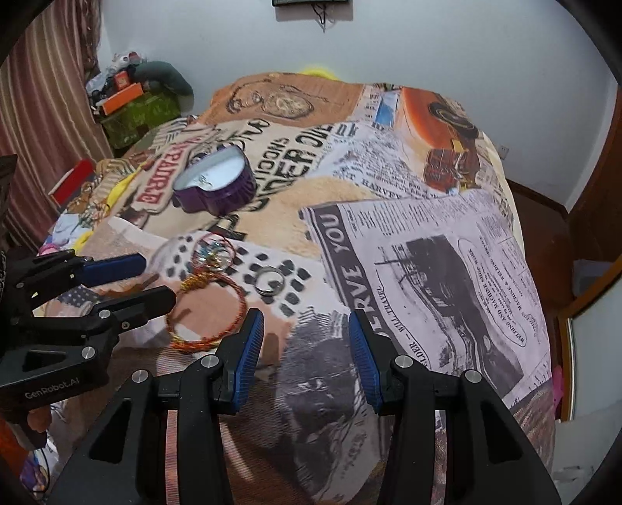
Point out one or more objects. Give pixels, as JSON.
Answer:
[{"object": "box", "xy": [218, 183]}, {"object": "silver ring", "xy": [270, 281]}, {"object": "curtain", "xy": [35, 128]}, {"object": "bracelet", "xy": [194, 345]}]

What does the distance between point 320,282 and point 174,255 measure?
12.7cm

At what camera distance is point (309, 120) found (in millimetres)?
481

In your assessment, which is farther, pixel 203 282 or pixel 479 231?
pixel 479 231

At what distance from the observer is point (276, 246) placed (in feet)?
0.619

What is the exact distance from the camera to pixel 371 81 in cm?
103.5

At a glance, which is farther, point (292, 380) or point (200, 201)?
point (200, 201)

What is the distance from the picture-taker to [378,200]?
0.778ft

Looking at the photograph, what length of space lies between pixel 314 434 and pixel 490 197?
367 millimetres

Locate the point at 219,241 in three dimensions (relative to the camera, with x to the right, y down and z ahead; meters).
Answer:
(-0.071, -0.014, 0.196)

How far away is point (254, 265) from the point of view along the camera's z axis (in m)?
0.178

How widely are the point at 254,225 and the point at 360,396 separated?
6.10 inches

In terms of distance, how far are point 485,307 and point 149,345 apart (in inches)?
10.78

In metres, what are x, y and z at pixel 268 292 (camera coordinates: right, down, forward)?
(-0.024, 0.024, 0.163)

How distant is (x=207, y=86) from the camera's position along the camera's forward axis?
48.56 inches

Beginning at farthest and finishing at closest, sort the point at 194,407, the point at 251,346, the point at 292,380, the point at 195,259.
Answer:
the point at 195,259
the point at 292,380
the point at 251,346
the point at 194,407

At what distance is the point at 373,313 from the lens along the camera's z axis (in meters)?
0.158

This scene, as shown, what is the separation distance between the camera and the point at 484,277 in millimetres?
192
